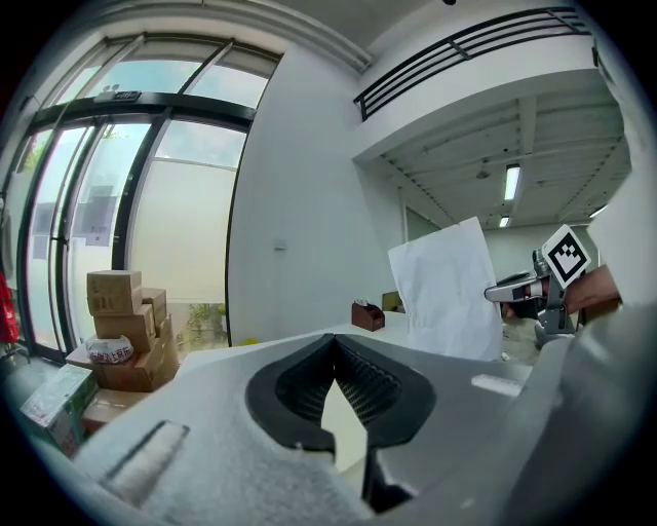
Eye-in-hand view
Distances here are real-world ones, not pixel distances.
Kindly provide the distance between the spot at pixel column 300, row 191 and the spot at pixel column 391, row 291. No need to be exact. Tell me briefly.
Looks like 1.7 m.

Kindly provide the distance between the spot at pixel column 305, row 141 and the sheet at column 447, row 293. No need to be exact. Tell me briefly.
Looks like 1.7 m.

Kindly provide the distance between the spot at pixel column 242, row 166 and the spot at pixel column 384, row 300. No need to be exact. Tell me briefly.
Looks like 2.1 m.

Kindly provide the distance between the spot at pixel column 416, row 164 and the spot at pixel column 272, row 120. No need to be exact. Tell me briefly.
Looks like 2.1 m.

Depth estimate for the spot at pixel column 305, row 141, please. No need to be exact. Tell me briefly.
Depth: 1.3 m.

what depth is the sheet at column 447, row 293 at
No need to be exact. Tell me briefly.
Somewhere near 0.3 m.

